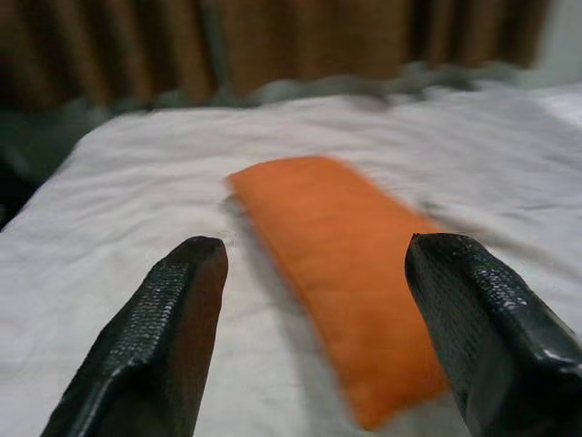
From where this photo was taken, how far away is the spot at pixel (97,242)? about 60 cm
From where this photo was taken, how far away is the spot at pixel (326,298)? about 36 cm
From where this photo was taken, how far away is the spot at pixel (47,85)? about 98 cm
